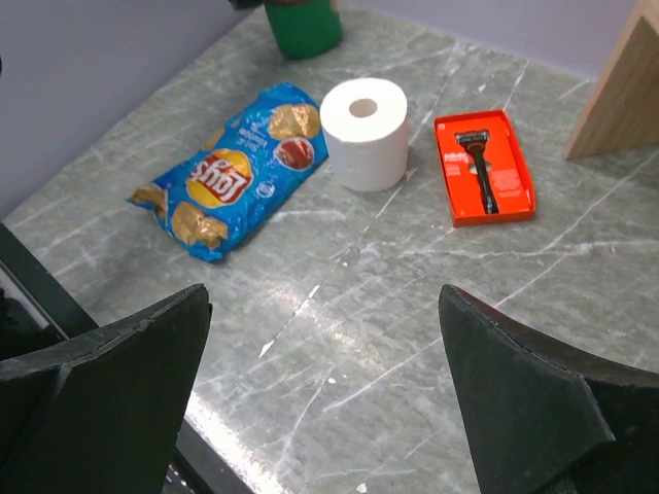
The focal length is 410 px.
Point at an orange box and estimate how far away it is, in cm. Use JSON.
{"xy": [511, 182], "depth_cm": 51.5}
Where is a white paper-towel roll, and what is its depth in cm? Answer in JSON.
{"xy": [365, 110], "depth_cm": 51.0}
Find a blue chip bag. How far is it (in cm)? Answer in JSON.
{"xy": [213, 198], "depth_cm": 55.9}
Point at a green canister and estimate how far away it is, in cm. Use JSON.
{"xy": [305, 25], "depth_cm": 66.8}
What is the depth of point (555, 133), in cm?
55.8
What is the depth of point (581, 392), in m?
0.062
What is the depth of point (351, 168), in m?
0.519
